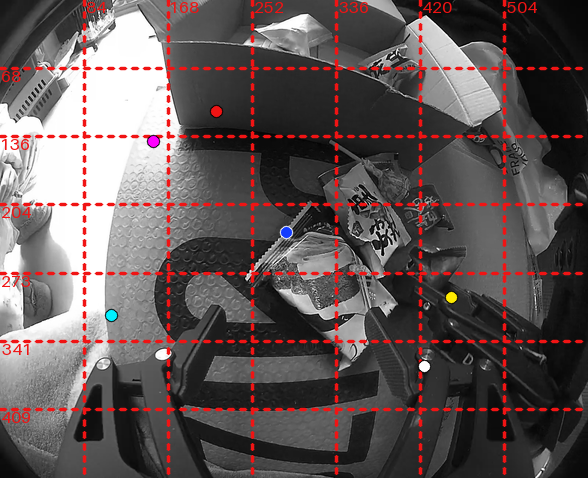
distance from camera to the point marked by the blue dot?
about 0.143 metres
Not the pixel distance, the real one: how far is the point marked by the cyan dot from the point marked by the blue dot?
about 0.147 metres
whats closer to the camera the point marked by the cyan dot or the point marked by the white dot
the point marked by the white dot
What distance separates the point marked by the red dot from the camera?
about 0.142 metres
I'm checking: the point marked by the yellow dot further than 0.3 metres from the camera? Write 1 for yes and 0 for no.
0
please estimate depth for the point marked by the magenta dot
about 0.150 metres
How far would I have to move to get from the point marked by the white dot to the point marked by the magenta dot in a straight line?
about 0.230 metres
